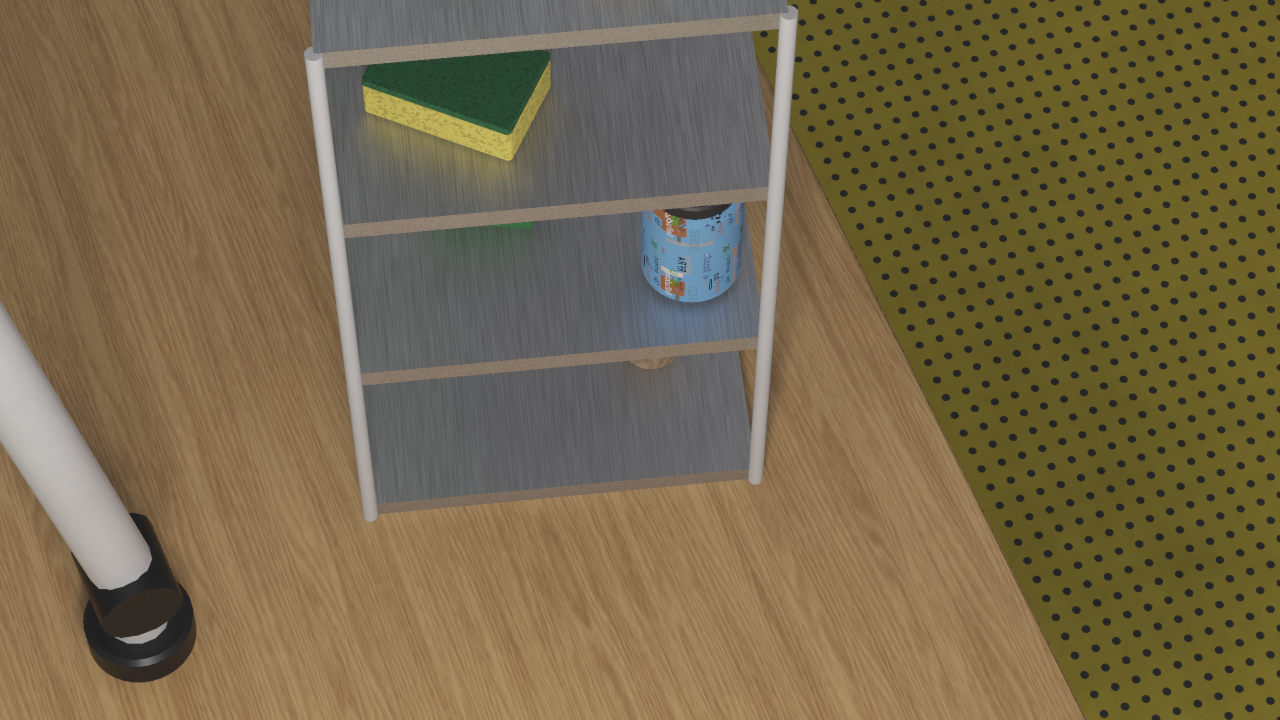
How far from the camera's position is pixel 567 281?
101.11 inches

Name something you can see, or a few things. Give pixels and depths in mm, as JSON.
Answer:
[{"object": "sponge", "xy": [463, 97], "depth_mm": 2366}]

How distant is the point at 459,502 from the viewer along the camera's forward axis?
2707 mm

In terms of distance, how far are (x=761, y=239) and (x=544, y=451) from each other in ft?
0.907

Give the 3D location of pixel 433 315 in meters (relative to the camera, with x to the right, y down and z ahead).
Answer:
(-0.153, -0.033, 2.552)

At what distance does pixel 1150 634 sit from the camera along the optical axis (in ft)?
11.435

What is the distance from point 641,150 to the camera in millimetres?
2390

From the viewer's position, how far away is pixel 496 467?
2712 mm

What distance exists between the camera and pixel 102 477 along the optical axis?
2.422 m

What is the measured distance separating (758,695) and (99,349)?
61.2cm

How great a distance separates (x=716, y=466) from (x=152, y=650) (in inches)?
18.27

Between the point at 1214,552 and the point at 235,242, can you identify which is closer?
the point at 235,242

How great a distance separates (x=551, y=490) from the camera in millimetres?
2707

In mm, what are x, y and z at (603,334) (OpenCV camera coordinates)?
(-27, -19, 2544)

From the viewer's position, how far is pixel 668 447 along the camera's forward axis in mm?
2722

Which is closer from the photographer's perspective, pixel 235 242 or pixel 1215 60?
pixel 235 242

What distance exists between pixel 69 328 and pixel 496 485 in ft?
1.260

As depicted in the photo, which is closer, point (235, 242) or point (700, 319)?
point (700, 319)
